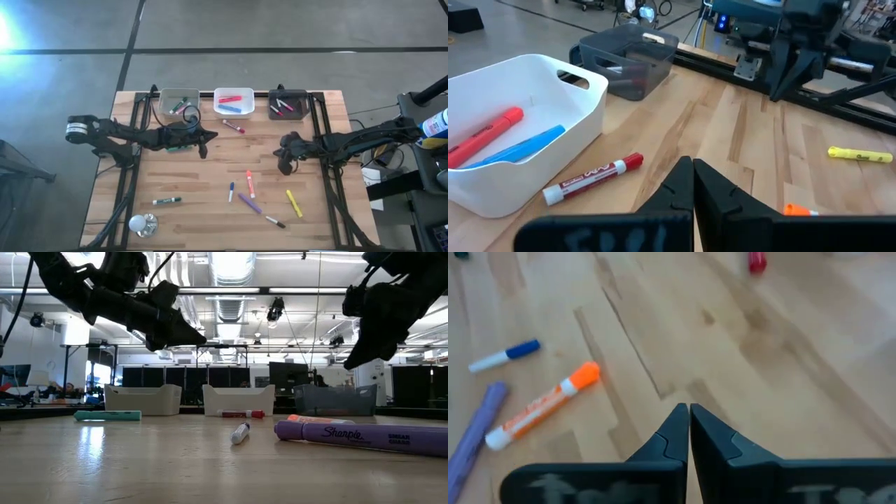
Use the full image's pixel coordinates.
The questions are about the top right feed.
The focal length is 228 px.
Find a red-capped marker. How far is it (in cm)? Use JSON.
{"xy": [591, 177], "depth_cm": 25.8}
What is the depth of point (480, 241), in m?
0.201
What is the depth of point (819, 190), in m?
0.328
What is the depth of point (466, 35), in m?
2.275
